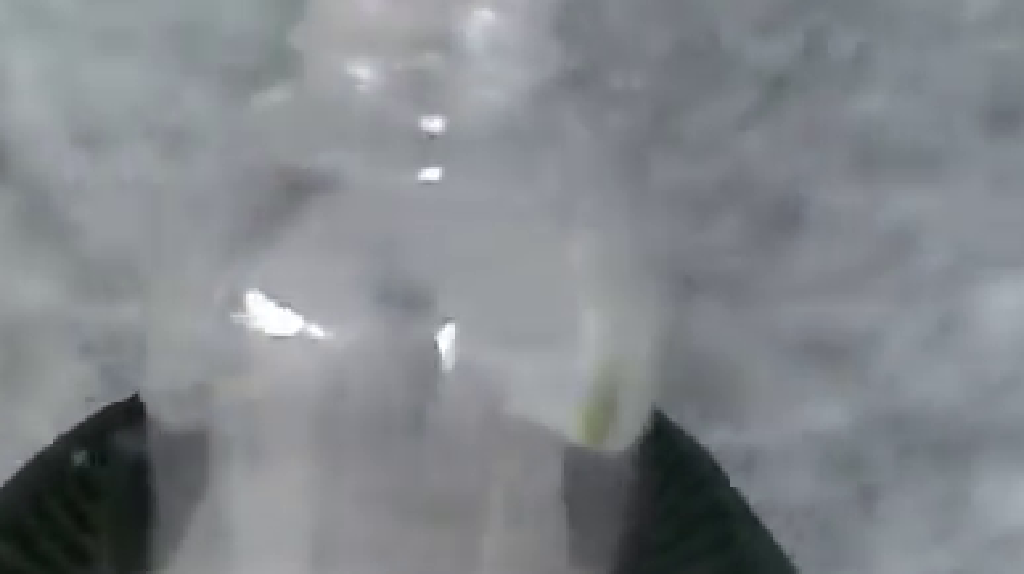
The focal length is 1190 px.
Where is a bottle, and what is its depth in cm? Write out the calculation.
Pixel: (406, 313)
Edge pixels: (150, 365), (650, 383)
Size in pixels = √((650 − 150)² + (383 − 365)²) = 500 px
Real size ≈ 5.1 cm
Distance from the camera = focal length × real size / size in pixels = 1190 × 5.1 / 500 = 12.1 cm
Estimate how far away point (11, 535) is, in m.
0.105
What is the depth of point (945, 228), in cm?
11.9
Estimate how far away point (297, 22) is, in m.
0.111
